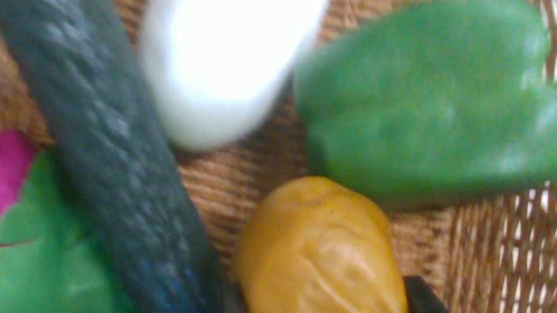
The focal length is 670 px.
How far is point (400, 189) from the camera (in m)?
0.200
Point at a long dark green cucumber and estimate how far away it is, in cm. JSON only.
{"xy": [103, 150], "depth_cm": 19.8}
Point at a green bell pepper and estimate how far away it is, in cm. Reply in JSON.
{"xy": [427, 105], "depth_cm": 19.4}
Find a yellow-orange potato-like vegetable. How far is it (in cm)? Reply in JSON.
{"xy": [326, 293], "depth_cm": 15.8}
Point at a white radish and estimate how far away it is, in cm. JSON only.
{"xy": [227, 27], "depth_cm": 22.3}
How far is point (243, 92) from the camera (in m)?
0.232
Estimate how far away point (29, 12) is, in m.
0.182
